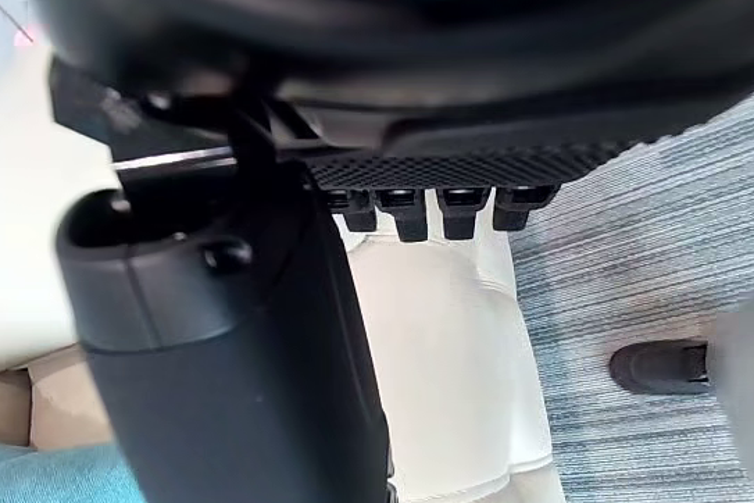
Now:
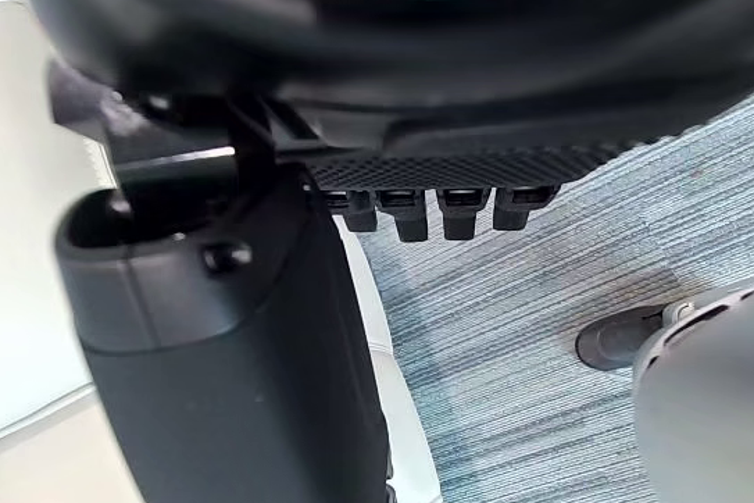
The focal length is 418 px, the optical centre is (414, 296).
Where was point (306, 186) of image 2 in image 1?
on the gripper
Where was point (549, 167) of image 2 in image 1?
on the gripper
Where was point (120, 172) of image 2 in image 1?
on the gripper
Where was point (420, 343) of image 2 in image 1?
[544, 304]
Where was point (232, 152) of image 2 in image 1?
on the gripper
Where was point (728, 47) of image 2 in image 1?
on the gripper
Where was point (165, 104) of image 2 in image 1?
on the gripper
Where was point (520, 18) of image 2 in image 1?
on the gripper
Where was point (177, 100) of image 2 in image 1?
on the gripper
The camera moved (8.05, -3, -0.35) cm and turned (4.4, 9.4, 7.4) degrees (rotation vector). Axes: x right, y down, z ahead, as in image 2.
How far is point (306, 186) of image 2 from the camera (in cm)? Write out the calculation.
Match in image 1: it moves with the camera, so can't triangulate
Depth by eye: about 6.2 cm
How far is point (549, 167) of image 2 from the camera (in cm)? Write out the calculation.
Match in image 1: it moves with the camera, so can't triangulate
Depth by eye: about 7.6 cm
